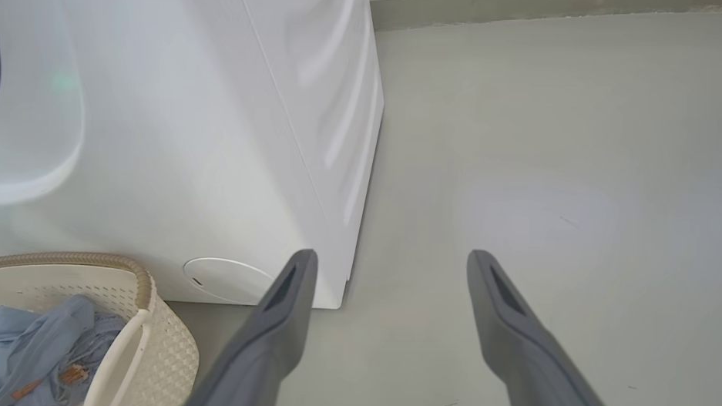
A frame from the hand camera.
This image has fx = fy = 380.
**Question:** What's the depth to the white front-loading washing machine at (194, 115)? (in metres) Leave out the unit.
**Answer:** 0.23

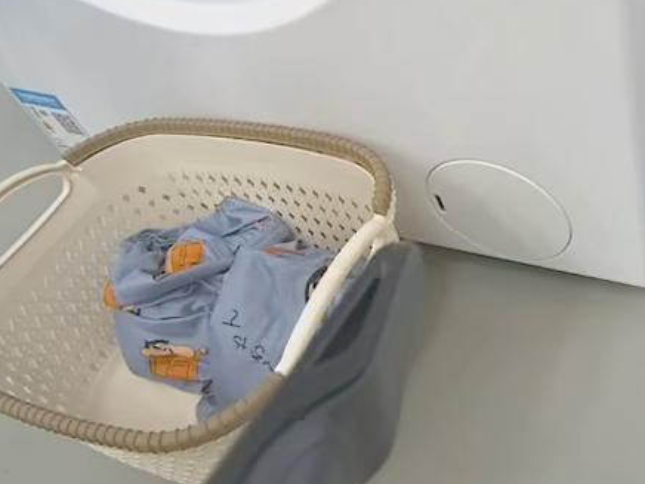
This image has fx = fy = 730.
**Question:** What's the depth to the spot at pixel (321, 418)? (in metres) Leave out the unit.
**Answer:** 0.08

